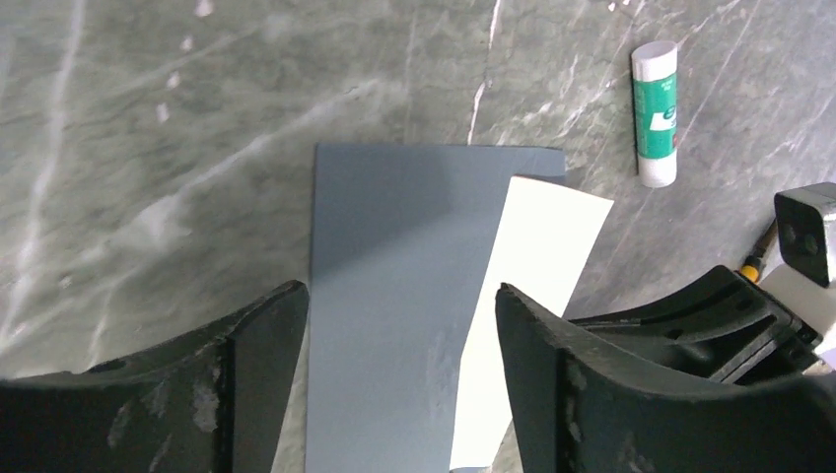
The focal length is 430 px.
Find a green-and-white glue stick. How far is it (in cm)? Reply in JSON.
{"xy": [654, 56], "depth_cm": 20.4}
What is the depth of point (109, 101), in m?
0.108
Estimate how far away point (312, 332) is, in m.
0.169
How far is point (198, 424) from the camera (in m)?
0.078
